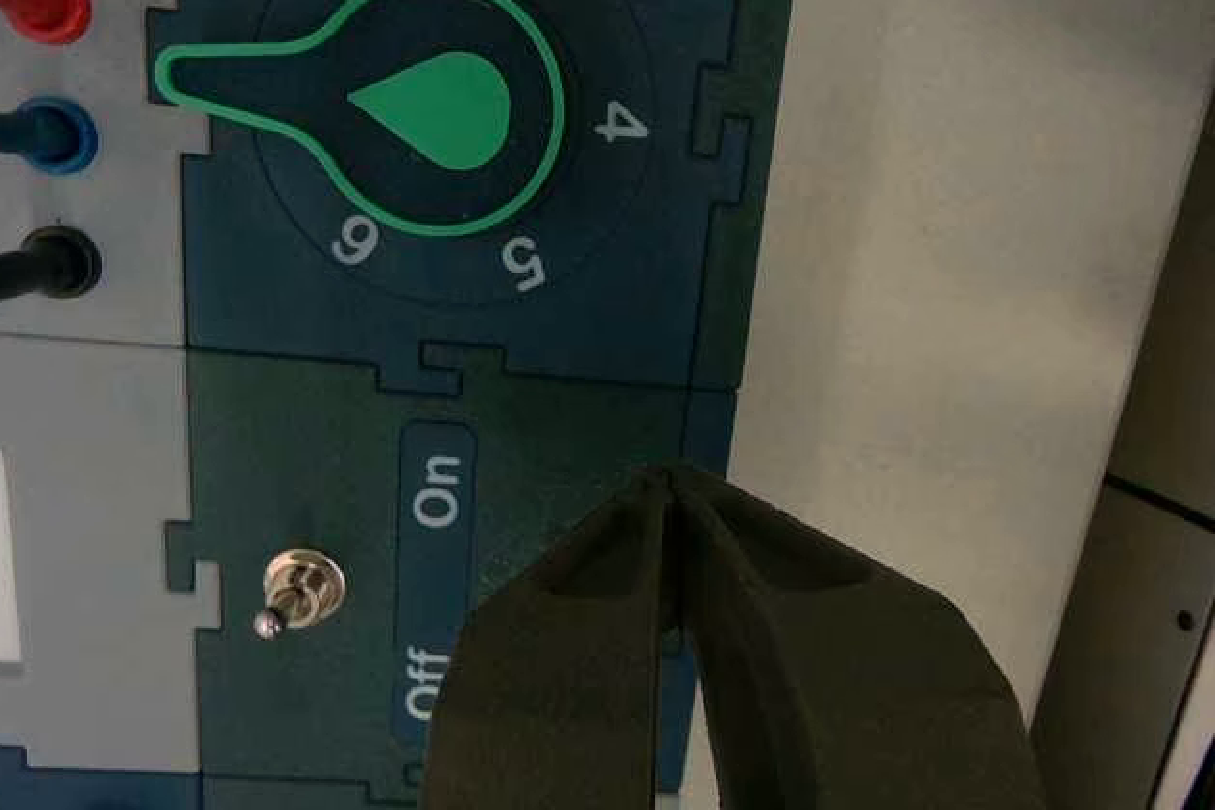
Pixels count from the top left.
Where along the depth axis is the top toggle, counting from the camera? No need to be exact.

About 17 centimeters

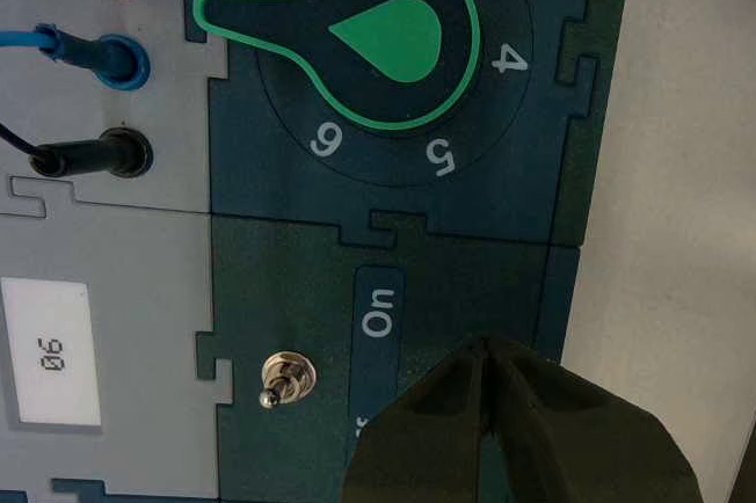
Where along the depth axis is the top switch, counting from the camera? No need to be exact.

About 15 centimeters

